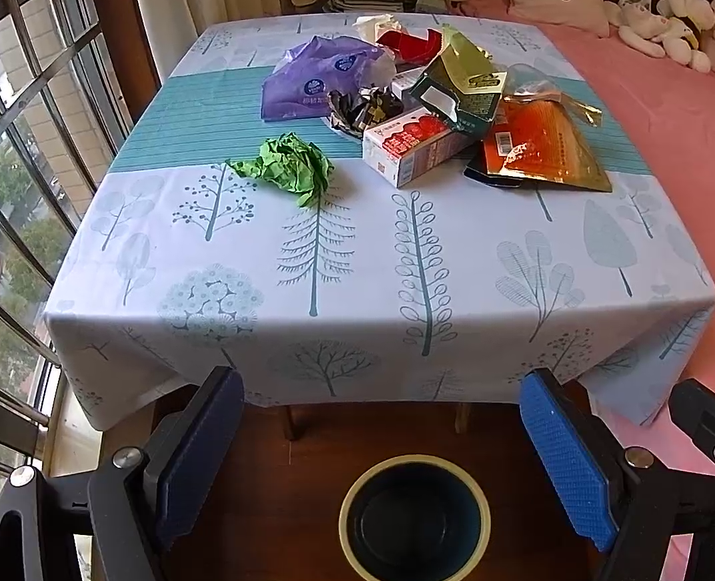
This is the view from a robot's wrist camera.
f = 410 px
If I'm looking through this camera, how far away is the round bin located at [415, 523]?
797 millimeters from the camera.

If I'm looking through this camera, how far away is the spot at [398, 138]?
390 millimeters from the camera.

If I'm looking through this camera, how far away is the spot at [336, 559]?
742 millimeters from the camera.

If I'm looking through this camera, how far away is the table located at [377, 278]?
368 millimeters from the camera.

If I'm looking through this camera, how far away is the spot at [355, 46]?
439 millimeters from the camera.

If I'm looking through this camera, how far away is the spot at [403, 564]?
752 millimeters from the camera.

